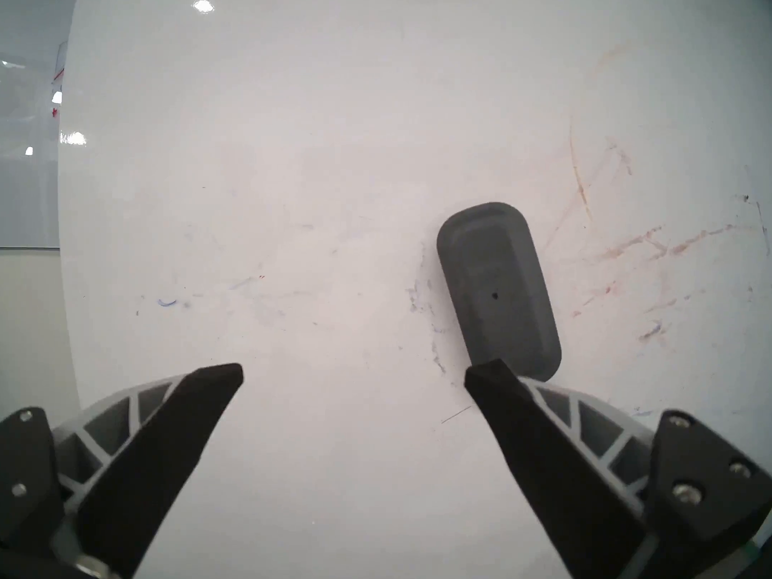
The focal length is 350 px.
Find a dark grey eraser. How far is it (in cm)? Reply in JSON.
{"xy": [498, 285], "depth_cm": 21.6}
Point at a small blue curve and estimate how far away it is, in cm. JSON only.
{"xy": [167, 303], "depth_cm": 30.3}
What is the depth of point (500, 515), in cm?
26.0
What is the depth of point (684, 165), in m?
0.197
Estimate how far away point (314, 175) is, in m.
0.257
